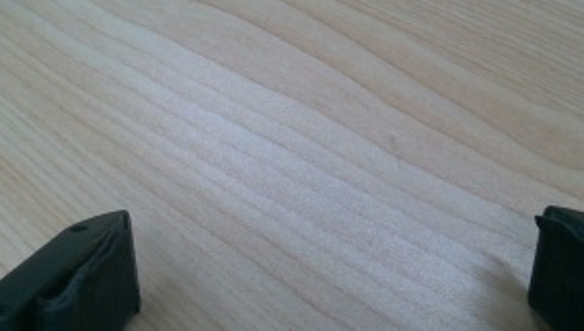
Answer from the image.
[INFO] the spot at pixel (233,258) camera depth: 10.6 centimetres
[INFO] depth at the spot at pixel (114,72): 13.7 centimetres
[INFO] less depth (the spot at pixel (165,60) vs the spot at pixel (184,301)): the spot at pixel (184,301)
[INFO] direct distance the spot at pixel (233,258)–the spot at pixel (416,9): 10.1 centimetres
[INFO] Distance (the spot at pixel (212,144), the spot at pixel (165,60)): 3.6 centimetres
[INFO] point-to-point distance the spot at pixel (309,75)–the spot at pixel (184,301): 7.4 centimetres
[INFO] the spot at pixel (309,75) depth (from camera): 13.5 centimetres
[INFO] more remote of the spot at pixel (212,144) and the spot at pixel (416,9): the spot at pixel (416,9)
